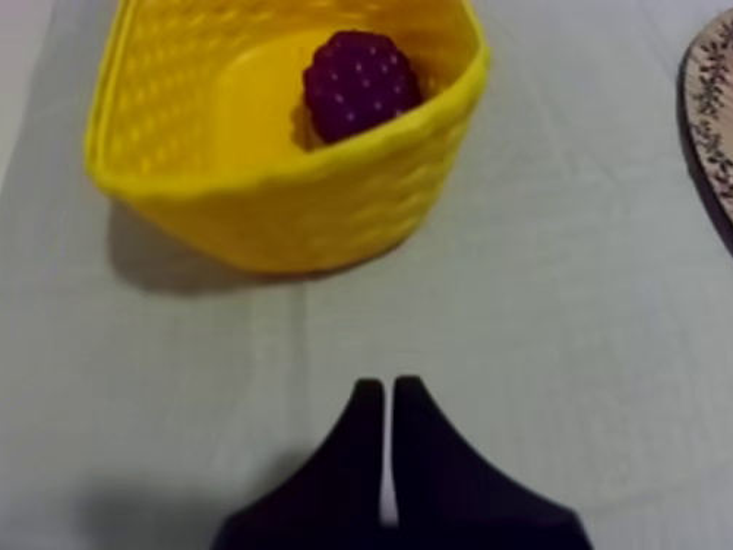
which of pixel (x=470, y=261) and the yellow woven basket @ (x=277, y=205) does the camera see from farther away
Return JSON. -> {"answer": "pixel (x=470, y=261)"}
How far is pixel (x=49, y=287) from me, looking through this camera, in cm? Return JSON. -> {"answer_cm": 35.5}
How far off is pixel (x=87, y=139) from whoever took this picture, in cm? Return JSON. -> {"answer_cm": 25.0}
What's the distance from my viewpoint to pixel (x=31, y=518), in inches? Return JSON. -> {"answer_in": 11.2}
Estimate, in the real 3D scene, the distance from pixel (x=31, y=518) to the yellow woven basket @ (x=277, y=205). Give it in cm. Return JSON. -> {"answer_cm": 25.5}
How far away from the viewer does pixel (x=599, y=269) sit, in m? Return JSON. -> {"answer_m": 0.295}
